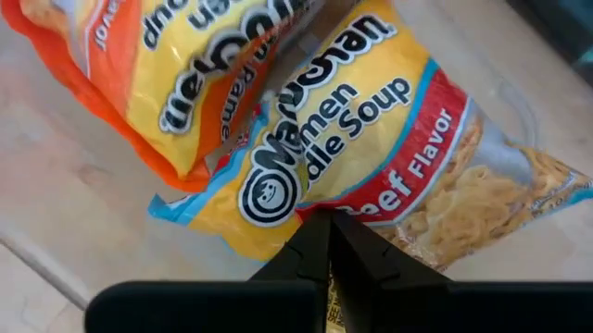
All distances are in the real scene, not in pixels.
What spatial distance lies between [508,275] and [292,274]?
158mm

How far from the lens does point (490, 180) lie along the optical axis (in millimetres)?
101

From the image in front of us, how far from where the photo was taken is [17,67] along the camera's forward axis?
0.464ft

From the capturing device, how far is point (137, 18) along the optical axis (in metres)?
0.091

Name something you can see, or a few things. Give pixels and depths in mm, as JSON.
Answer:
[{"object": "orange packet", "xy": [176, 64], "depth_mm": 91}]

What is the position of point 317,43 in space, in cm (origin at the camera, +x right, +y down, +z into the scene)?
(0.9, -6.3, 14.7)

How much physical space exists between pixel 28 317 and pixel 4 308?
12mm

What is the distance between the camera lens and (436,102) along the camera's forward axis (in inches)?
3.85

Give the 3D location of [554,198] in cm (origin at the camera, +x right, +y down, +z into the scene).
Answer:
(8.9, 1.0, 10.3)

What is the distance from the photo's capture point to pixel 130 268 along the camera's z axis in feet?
0.500

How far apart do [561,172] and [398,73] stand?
2.66 inches

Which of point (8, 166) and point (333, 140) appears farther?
point (8, 166)

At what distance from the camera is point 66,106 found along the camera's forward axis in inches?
5.67

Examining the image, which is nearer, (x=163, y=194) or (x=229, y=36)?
(x=229, y=36)

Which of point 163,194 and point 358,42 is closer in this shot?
point 358,42

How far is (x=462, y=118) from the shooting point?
0.098 meters

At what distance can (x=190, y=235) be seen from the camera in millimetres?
152
